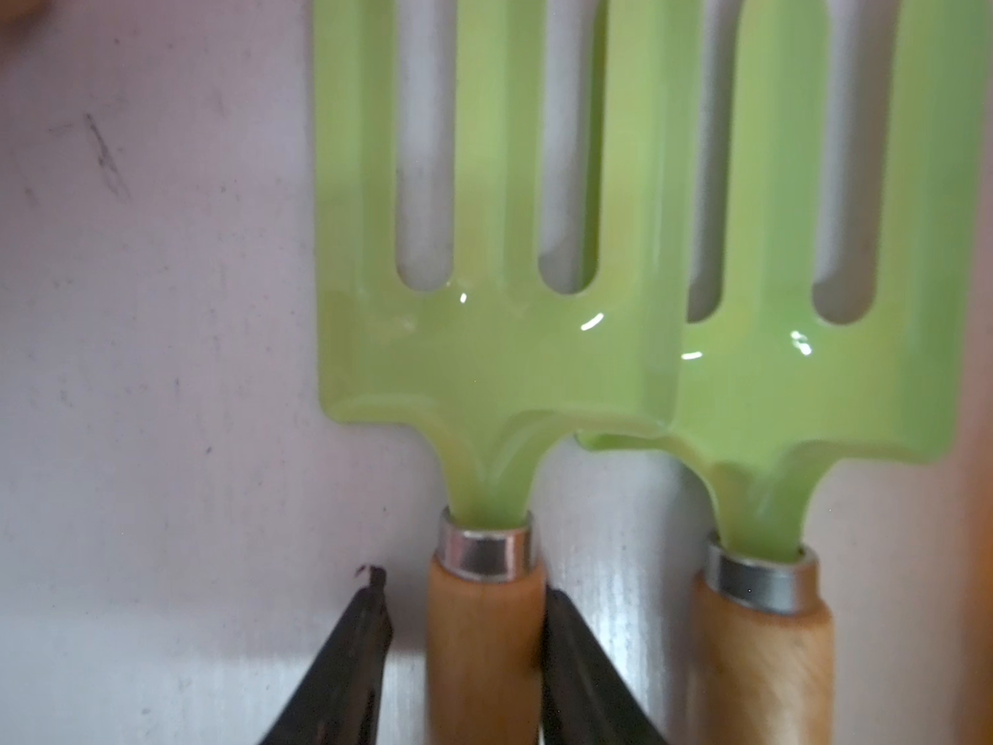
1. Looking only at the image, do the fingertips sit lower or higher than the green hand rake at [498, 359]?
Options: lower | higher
lower
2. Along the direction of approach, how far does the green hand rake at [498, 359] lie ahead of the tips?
1.0 cm
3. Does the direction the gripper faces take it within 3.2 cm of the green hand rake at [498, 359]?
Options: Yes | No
No
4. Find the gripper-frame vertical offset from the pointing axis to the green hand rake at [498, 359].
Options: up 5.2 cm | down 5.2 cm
up 5.2 cm
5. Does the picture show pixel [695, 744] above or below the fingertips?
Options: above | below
below
